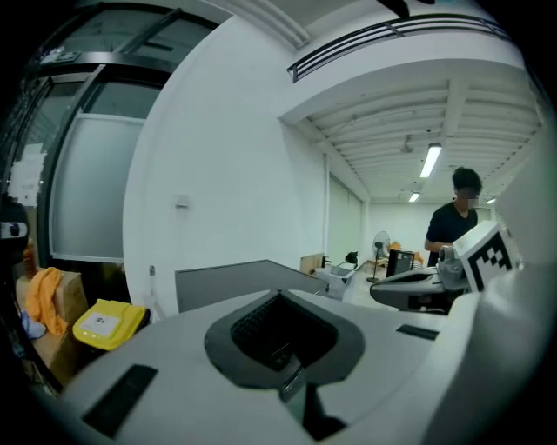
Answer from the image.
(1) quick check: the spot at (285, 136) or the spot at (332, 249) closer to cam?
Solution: The spot at (285, 136)
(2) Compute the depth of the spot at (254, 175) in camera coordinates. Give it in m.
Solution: 1.1 metres
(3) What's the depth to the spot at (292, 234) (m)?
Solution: 1.6 metres
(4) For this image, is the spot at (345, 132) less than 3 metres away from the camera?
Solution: Yes
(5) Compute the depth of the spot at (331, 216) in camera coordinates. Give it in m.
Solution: 2.7 metres
